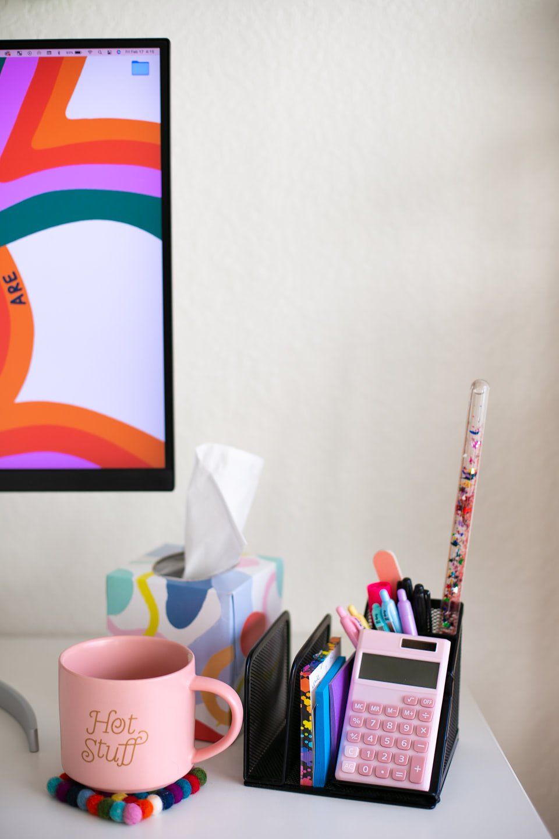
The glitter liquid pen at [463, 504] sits 80.0 cm from the camera.
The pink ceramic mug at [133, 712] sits 69.1 cm from the camera.
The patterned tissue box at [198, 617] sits 80.9 cm from the camera.
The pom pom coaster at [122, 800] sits 69.4 cm from the camera.
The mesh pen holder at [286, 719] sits 73.8 cm from the camera.
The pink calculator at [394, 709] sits 72.8 cm from the camera.
